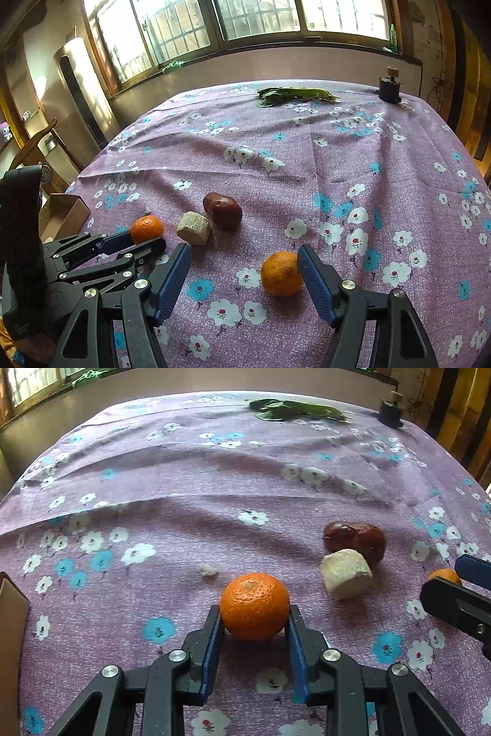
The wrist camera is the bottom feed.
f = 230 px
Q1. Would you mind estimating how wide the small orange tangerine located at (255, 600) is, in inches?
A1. 1.3 inches.

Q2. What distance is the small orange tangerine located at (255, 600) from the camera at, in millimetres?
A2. 104 millimetres.

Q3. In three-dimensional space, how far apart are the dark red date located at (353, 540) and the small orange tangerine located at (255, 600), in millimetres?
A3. 84 millimetres.

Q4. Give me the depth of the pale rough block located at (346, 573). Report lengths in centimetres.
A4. 12.6 centimetres.

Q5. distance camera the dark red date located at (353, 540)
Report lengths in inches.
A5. 5.7 inches.

